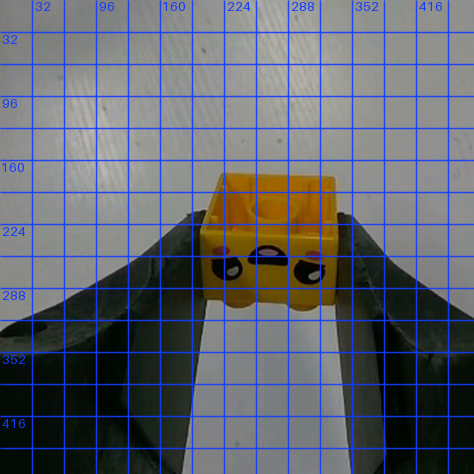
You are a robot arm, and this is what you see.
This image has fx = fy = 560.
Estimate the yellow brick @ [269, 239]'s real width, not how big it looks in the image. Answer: 3 centimetres or so.
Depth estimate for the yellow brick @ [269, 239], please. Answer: 13 centimetres or so.
